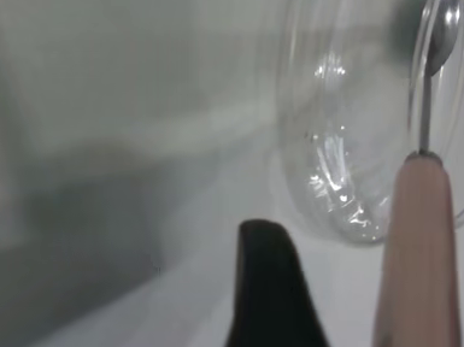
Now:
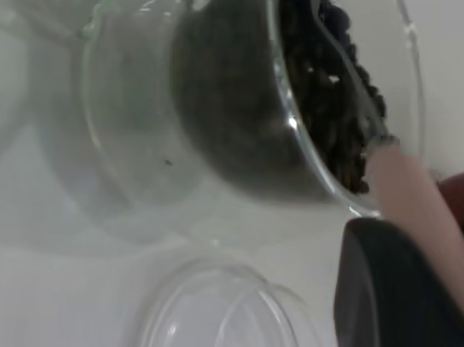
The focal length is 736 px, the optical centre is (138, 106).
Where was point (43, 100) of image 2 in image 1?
out of view
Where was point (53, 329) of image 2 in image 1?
out of view
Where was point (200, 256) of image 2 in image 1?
out of view
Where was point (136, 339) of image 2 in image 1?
out of view
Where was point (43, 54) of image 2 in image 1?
out of view
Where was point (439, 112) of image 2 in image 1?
out of view
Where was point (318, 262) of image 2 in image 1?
out of view
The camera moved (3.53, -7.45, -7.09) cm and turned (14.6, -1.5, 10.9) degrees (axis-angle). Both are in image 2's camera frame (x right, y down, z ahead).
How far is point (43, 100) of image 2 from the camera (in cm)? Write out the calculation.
Match in image 1: out of view, so can't triangulate
Depth ~ 21.9 cm
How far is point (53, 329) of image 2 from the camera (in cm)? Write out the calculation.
Match in image 1: out of view, so can't triangulate
Depth ~ 20.8 cm
